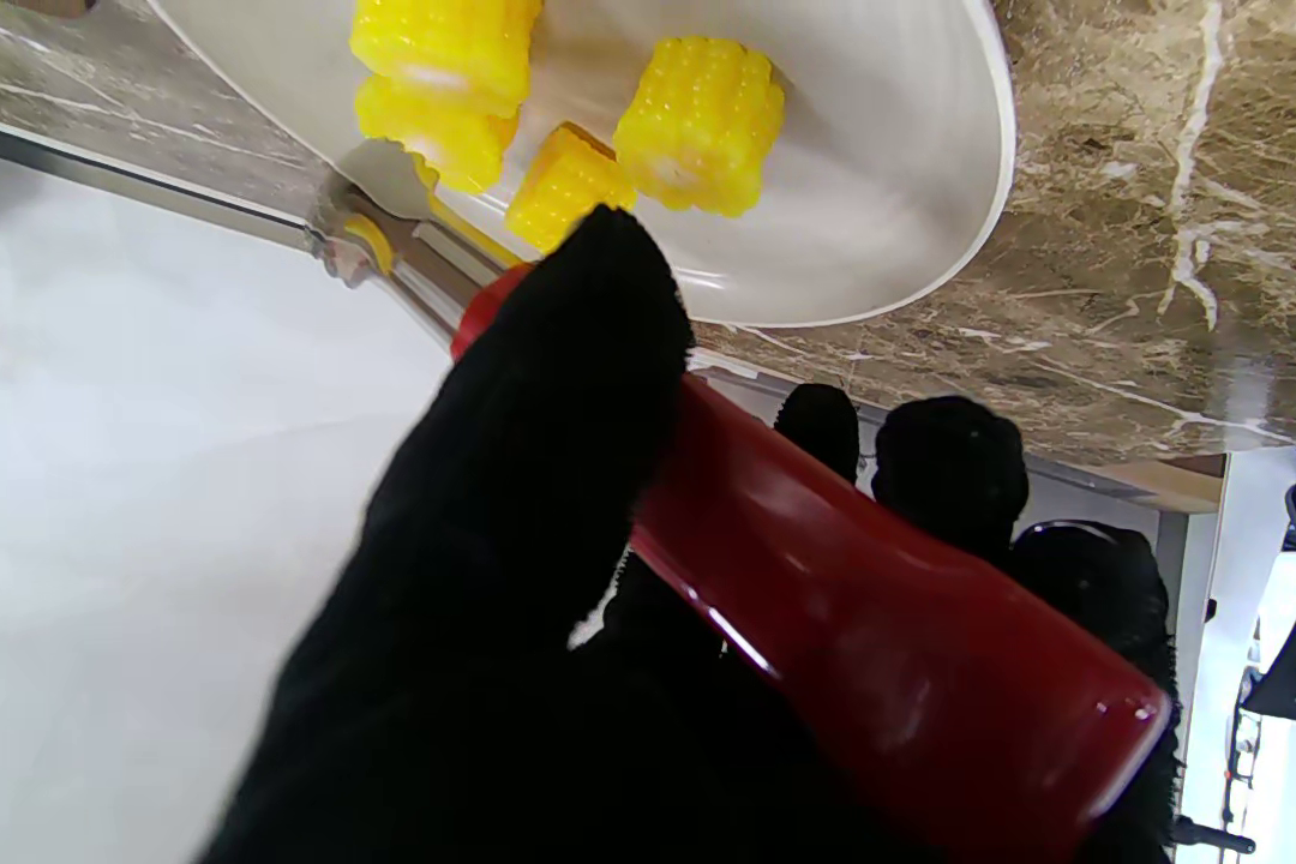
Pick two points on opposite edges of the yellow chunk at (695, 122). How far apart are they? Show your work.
True size ≈ 4.1 cm
Edges: (632, 103), (772, 146)
Size in the image = √((772 − 632)² + (146 − 103)²) = 146 px
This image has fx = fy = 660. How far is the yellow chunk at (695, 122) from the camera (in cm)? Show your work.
Depth = focal length × true size ÷ size in the image = 660 × 4.1 ÷ 146 = 18.5 cm
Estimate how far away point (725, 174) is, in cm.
18.7
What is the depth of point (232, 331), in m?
0.51
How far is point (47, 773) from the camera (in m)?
0.43
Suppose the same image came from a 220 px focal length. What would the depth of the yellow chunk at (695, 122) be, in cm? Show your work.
Depth = focal length × true size ÷ size in the image = 220 × 4.1 ÷ 146 = 6.2 cm
